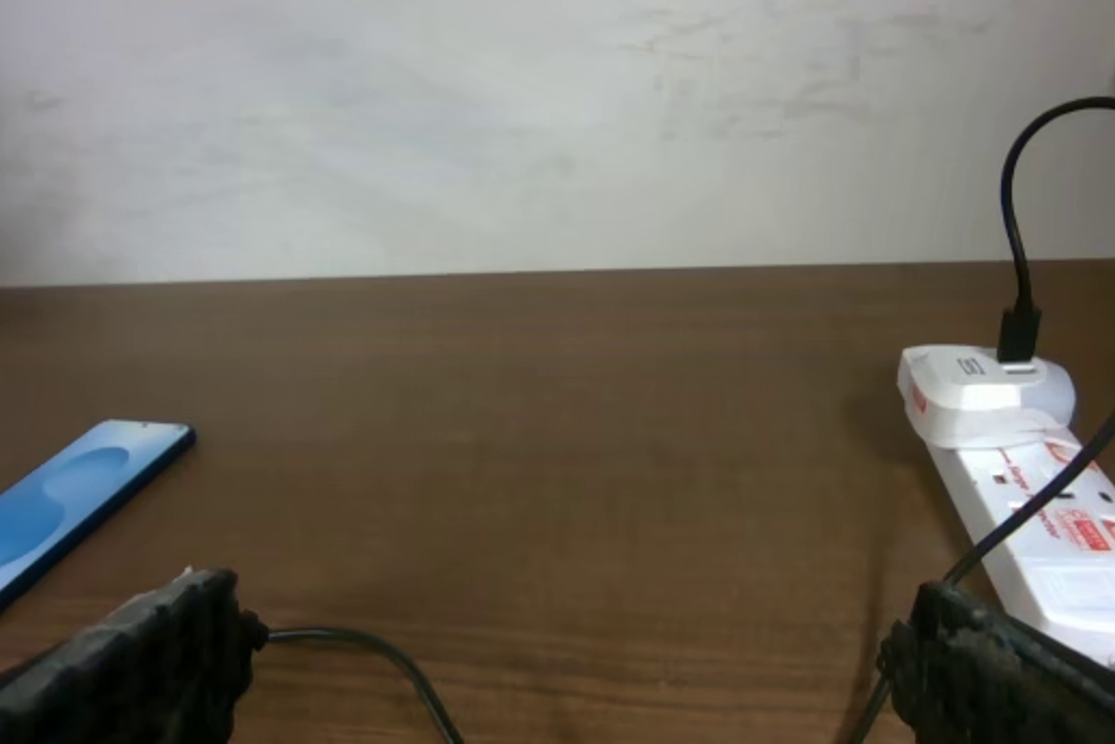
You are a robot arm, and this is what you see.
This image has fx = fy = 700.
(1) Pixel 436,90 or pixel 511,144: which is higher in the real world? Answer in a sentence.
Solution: Of pixel 436,90 and pixel 511,144, pixel 436,90 is higher.
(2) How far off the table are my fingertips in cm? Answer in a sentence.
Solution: The fingertips are 17.0 cm off the table.
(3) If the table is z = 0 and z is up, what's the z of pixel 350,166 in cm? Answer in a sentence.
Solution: Measured up from the table, pixel 350,166 is at 10.5 cm.
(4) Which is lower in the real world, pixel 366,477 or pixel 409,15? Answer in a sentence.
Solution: Of pixel 366,477 and pixel 409,15, pixel 366,477 is lower.
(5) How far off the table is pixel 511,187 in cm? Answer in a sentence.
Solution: Measured up from the table, pixel 511,187 is at 8.0 cm.
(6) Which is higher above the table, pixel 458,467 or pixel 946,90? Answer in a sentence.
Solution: Of pixel 458,467 and pixel 946,90, pixel 946,90 is higher.
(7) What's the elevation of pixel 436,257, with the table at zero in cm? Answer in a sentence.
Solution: Pixel 436,257 is 1.7 cm above the table.
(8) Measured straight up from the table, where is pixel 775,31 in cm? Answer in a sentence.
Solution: Pixel 775,31 is 19.0 cm above the table.
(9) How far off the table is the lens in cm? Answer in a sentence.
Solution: The lens's height over the table is 24.7 cm.
